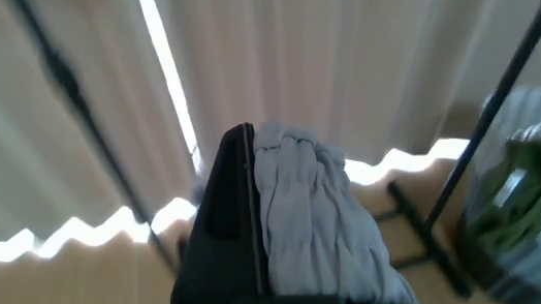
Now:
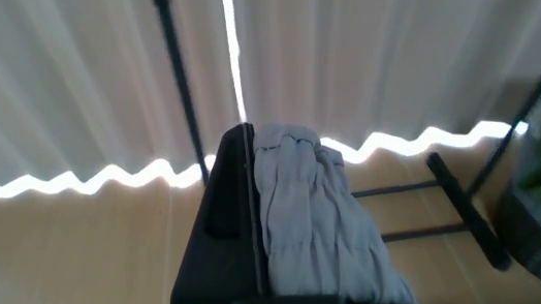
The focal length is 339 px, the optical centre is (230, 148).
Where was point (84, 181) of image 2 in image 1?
[43, 240]
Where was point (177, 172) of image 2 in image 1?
[140, 221]
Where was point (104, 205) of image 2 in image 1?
[66, 267]
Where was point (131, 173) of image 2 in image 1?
[94, 225]
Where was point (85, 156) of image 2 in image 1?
[40, 213]
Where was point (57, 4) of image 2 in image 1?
out of view
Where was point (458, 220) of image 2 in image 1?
[422, 250]
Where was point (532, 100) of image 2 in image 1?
[474, 142]
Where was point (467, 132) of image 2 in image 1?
[426, 153]
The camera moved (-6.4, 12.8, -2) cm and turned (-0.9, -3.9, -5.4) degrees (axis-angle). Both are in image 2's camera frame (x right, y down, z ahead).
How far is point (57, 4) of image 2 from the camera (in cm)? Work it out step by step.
Match in image 1: out of view, so can't triangulate
Depth by eye: about 75.9 cm
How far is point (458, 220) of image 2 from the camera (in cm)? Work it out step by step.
Match in image 1: (422, 250)
Lens distortion: small
With the camera's turn undone = (422, 250) rotated by (0.9, 3.9, 5.4) degrees = (442, 268)
Parallax in y = 268 - 220 = 48 px
Pixels from centre = 268 - 148 = 120 px
Depth = (focal length * move down - pixels from centre * move ahead) / parallax = (339 * 12.8 - 120 * (-2)) / 48 = (4339.2 - (-240)) / 48 = 4579.2 / 48 = 95.4 cm
